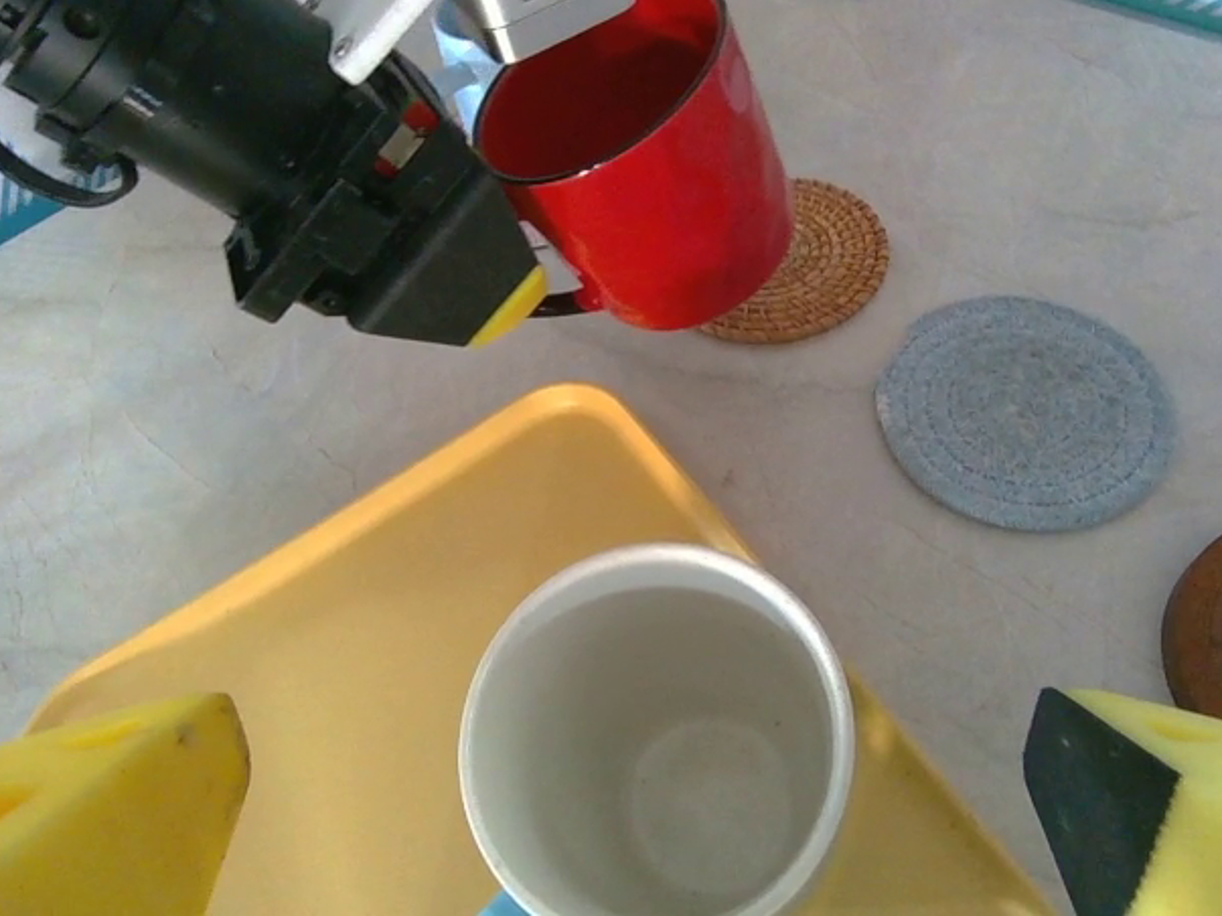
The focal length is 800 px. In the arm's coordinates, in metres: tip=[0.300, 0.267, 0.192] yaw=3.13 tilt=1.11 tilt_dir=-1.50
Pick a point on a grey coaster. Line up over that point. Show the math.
Grey coaster: at (1024, 408)
Going straight down, the gripper lands at: (737, 908)
Offset right in the image ≈ 0.122 m
Offset up in the image ≈ 0.161 m
Image right, in the arm's axes = (cos(yaw), sin(yaw)) = (cos(3.13), sin(3.13)) = (-1.000, 0.012)
Image up, in the arm's axes = (-sin(yaw), cos(yaw)) = (-0.012, -1.000)
Move = offset right × image right + offset up × image up = 0.122 × (-1.000, 0.012) + 0.161 × (-0.012, -1.000) = (-0.124, -0.160) m
New position = tip + move = (0.300, 0.267) + (-0.124, -0.160) = (0.176, 0.107) m
Distance to move = √((-0.124)² + (-0.160)²) = 0.202 m
Lined up to begin with (within 0.02 m)? 0.202 ≥ 0.02, so no
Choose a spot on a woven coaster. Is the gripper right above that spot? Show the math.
Woven coaster: at (821, 270)
Going straight down, the gripper lands at: (737, 908)
Offset right in the image ≈ 0.059 m
Offset up in the image ≈ 0.251 m
Image right, in the arm's axes = (cos(yaw), sin(yaw)) = (cos(3.13), sin(3.13)) = (-1.000, 0.012)
Image up, in the arm's axes = (-sin(yaw), cos(yaw)) = (-0.012, -1.000)
Move = offset right × image right + offset up × image up = 0.059 × (-1.000, 0.012) + 0.251 × (-0.012, -1.000) = (-0.062, -0.250) m
New position = tip + move = (0.300, 0.267) + (-0.062, -0.250) = (0.238, 0.017) m
Distance to move = √((-0.062)² + (-0.250)²) = 0.258 m
Lined up (within 0.02 m)? 0.258 ≥ 0.02, so no
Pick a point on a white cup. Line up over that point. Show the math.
White cup: at (655, 754)
Going straight down, the gripper lands at: (737, 908)
Offset right in the image ≈ -0.022 m
Offset up in the image ≈ 0.042 m
Image right, in the arm's axes = (cos(yaw), sin(yaw)) = (cos(3.13), sin(3.13)) = (-1.000, 0.012)
Image up, in the arm's axes = (-sin(yaw), cos(yaw)) = (-0.012, -1.000)
Move = offset right × image right + offset up × image up = -0.022 × (-1.000, 0.012) + 0.042 × (-0.012, -1.000) = (0.021, -0.042) m
New position = tip + move = (0.300, 0.267) + (0.021, -0.042) = (0.321, 0.225) m
Distance to move = √(0.021² + (-0.042)²) = 0.047 m
Lined up to begin with (within 0.02 m)? 0.047 ≥ 0.02, so no
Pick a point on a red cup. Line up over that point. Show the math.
Red cup: at (645, 146)
Going straight down, the gripper lands at: (737, 908)
Offset right in the image ≈ -0.002 m
Offset up in the image ≈ 0.165 m
Image right, in the arm's axes = (cos(yaw), sin(yaw)) = (cos(3.13), sin(3.13)) = (-1.000, 0.012)
Image up, in the arm's axes = (-sin(yaw), cos(yaw)) = (-0.012, -1.000)
Move = offset right × image right + offset up × image up = -0.002 × (-1.000, 0.012) + 0.165 × (-0.012, -1.000) = (0.000, -0.165) m
New position = tip + move = (0.300, 0.267) + (0.000, -0.165) = (0.300, 0.102) m
Distance to move = √(0.000² + (-0.165)²) = 0.165 m
Lined up to begin with (within 0.02 m)? 0.165 ≥ 0.02, so no
